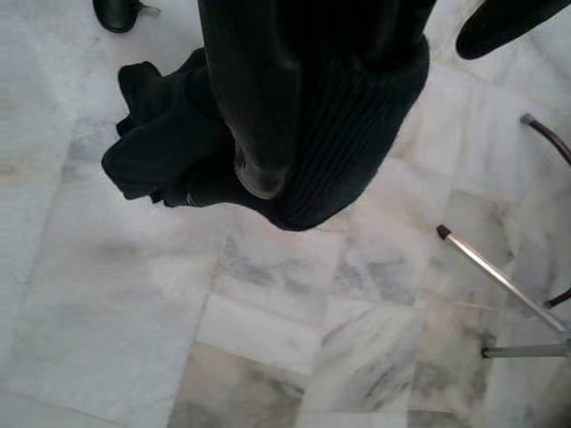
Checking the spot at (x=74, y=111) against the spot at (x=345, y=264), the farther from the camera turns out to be the spot at (x=345, y=264).
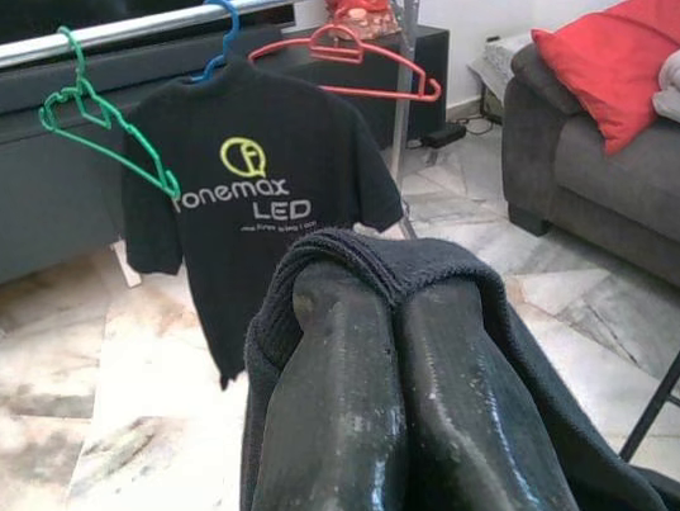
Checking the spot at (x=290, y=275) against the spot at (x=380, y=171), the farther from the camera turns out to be the spot at (x=380, y=171).
